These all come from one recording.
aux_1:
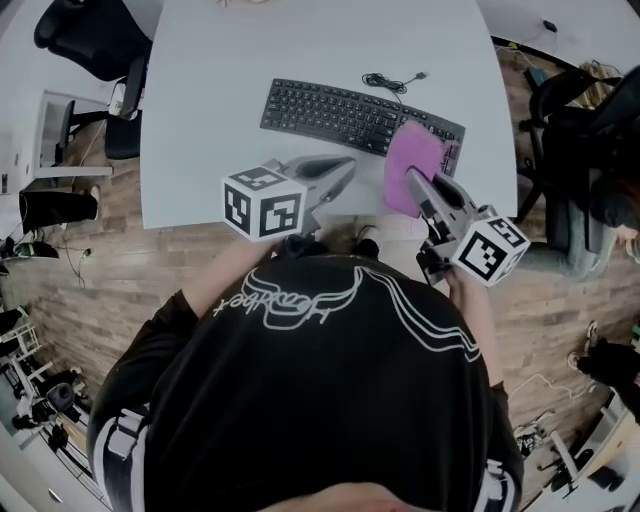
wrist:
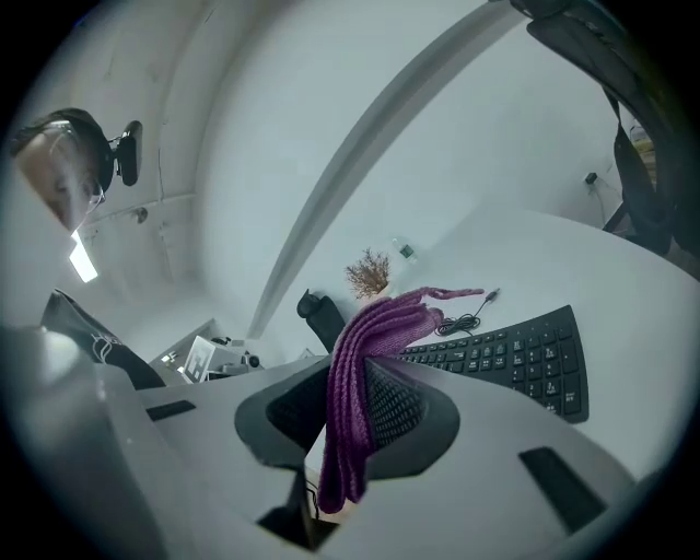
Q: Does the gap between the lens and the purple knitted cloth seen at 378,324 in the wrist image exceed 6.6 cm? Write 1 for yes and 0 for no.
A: 1
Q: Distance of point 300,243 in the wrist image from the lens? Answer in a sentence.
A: The camera's distance to point 300,243 in the wrist image comes out to 128 cm.
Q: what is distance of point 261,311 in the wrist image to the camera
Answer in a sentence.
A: The picture puts point 261,311 in the wrist image at a depth of 189 cm.
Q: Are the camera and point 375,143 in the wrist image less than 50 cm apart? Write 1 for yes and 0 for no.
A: 0
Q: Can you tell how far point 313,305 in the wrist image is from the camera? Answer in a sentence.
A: As far as I can tell, point 313,305 in the wrist image is 132 cm from the camera.
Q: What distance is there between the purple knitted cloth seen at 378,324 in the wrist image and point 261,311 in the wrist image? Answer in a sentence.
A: The estimated distance from point 261,311 in the wrist image to the purple knitted cloth seen at 378,324 in the wrist image is 215 cm.
